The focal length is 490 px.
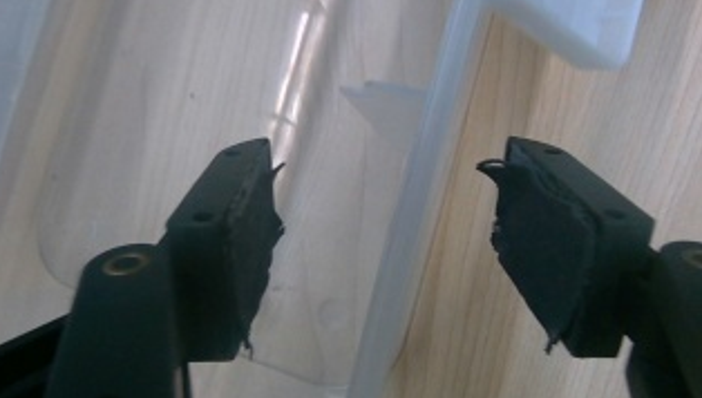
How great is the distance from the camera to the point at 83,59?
0.736ft

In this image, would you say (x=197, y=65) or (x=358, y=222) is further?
(x=197, y=65)

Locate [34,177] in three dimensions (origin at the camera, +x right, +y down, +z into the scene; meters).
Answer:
(-0.149, -0.010, 0.228)

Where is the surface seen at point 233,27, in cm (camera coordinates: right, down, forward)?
(-5.0, -7.3, 20.6)

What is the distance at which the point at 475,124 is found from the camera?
0.18 metres

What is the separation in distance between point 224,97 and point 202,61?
0.02 meters

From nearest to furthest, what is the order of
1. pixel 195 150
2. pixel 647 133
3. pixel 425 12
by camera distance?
pixel 647 133
pixel 425 12
pixel 195 150

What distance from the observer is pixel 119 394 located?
53mm

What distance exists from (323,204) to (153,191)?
78 mm

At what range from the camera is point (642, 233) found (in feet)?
0.25

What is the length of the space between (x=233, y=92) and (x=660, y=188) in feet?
0.54

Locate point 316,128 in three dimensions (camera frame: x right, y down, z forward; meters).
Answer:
(-0.014, -0.028, 0.194)

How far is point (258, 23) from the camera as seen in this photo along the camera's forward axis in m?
0.20

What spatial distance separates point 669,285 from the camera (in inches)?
2.72

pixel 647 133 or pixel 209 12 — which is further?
pixel 209 12

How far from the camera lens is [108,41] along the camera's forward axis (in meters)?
0.22

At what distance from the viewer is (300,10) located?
0.20 metres

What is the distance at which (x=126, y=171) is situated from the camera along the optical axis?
0.708 feet

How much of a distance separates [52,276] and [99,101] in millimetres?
83

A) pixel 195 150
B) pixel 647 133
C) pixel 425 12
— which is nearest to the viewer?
pixel 647 133

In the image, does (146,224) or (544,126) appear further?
(146,224)

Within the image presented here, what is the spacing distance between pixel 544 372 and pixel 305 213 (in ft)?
0.34
